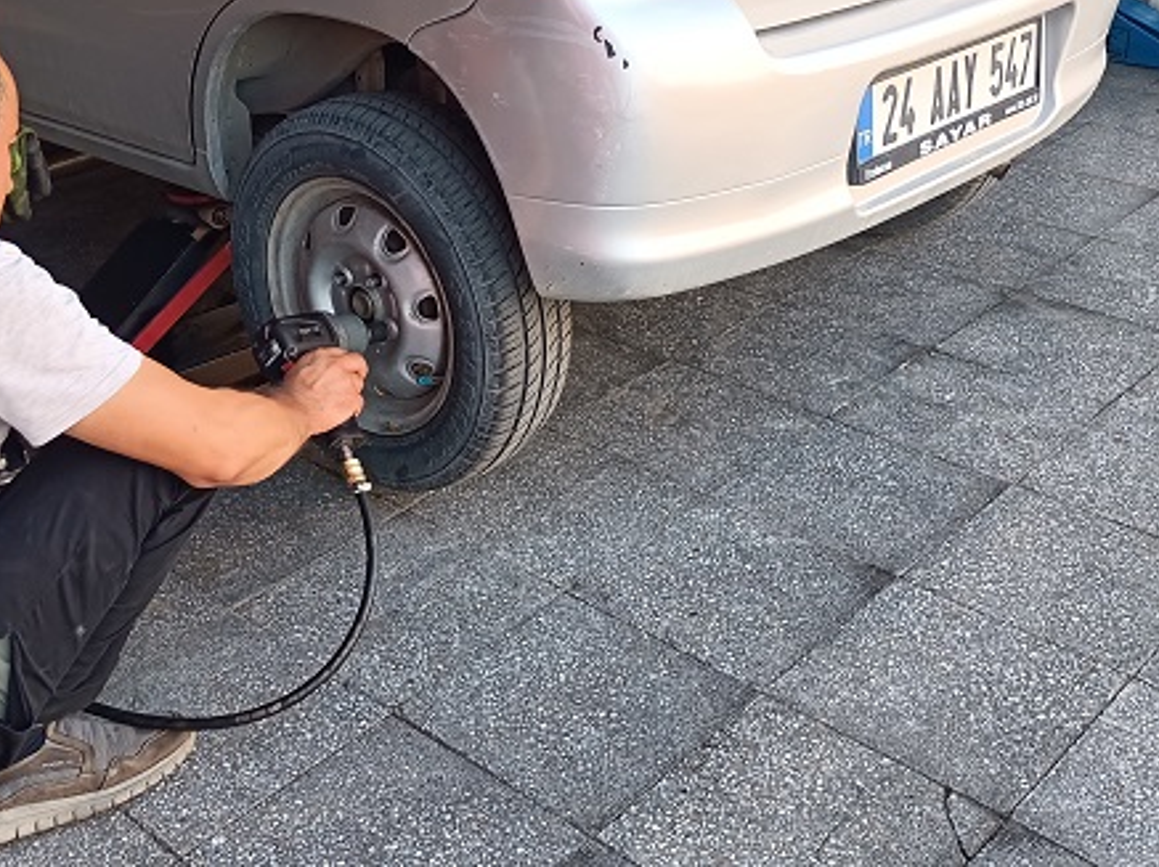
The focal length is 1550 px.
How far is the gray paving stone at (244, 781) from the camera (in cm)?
205.7
